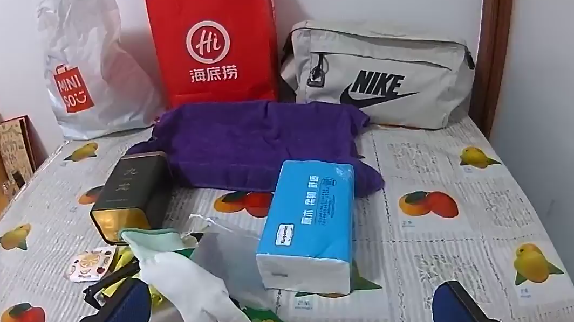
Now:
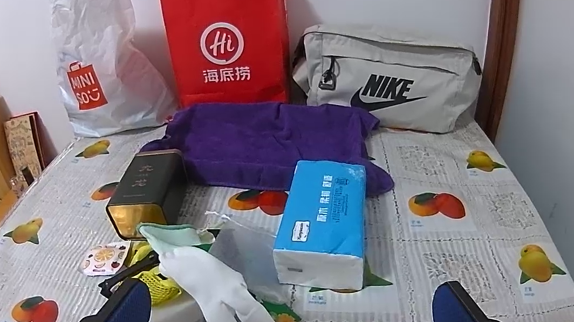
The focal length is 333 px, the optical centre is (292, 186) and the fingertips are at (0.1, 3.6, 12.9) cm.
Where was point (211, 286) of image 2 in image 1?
[192, 293]
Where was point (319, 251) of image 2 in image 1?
[303, 255]
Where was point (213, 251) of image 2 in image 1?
[195, 257]
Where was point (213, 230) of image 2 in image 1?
[197, 234]
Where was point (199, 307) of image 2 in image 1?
[180, 315]
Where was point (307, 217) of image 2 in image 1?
[291, 220]
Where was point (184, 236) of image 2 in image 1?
[168, 241]
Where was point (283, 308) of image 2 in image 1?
[268, 315]
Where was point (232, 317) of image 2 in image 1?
out of view
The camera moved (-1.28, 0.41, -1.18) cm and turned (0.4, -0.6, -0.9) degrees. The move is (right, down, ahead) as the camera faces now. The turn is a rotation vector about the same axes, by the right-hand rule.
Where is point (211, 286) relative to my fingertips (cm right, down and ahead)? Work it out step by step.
Same point in image 1: (192, 293)
Lens distortion: too large to triangulate
Estimated depth ≈ 27.0 cm
Right of the camera ≈ -7.0 cm
Down from the camera ≈ 8.6 cm
From the fingertips = (right, down, depth) - fingertips = (-7.0, 8.6, 27.0) - (0.1, 3.6, 12.9) = (-7.1, 5.0, 14.1) cm
Between the fingers? no
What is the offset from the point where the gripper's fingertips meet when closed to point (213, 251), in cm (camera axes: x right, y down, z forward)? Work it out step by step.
Same point in image 1: (195, 257)
Lens distortion: too large to triangulate
Estimated depth ≈ 31.3 cm
Right of the camera ≈ -7.7 cm
Down from the camera ≈ 6.4 cm
From the fingertips = (right, down, depth) - fingertips = (-7.7, 6.4, 31.3) - (0.1, 3.6, 12.9) = (-7.8, 2.8, 18.4) cm
Between the fingers? no
